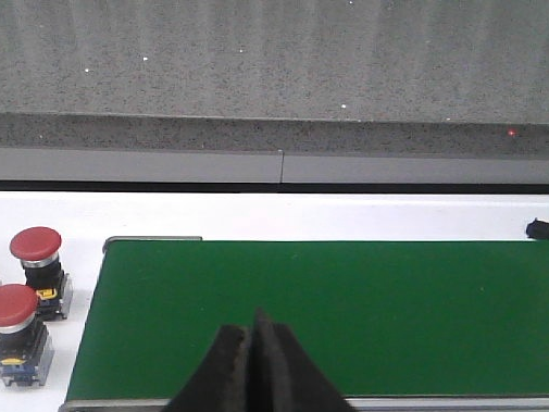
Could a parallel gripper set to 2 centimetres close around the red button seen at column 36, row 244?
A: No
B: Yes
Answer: A
